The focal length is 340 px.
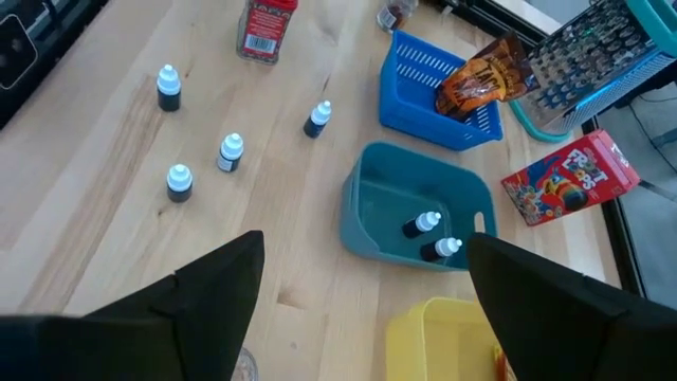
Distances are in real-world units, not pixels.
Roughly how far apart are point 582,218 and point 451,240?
31.0cm

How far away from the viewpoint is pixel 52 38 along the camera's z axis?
0.298 m

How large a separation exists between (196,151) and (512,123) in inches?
18.39

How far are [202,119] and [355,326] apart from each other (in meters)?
0.240

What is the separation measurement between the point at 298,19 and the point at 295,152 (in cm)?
19.8

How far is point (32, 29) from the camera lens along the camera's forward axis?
0.294 m

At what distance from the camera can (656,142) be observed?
2749 mm

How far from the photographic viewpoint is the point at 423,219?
13.27 inches

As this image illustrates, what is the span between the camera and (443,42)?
54.9 centimetres

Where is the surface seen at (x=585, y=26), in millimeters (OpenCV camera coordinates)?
(342, -222, 468)

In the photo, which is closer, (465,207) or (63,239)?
(63,239)

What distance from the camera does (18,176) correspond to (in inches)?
9.86

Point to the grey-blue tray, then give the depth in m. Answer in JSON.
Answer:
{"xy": [360, 229], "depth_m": 0.282}

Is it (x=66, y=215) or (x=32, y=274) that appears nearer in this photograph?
(x=32, y=274)

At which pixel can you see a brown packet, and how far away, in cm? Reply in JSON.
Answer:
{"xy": [481, 73], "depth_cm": 41.8}

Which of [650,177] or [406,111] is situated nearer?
[406,111]

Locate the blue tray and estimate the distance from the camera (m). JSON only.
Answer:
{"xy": [407, 73], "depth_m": 0.462}

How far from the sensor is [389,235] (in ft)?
1.173

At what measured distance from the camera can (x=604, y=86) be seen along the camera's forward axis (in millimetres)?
460

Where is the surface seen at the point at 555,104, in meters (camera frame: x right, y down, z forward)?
(0.328, -0.125, 0.509)
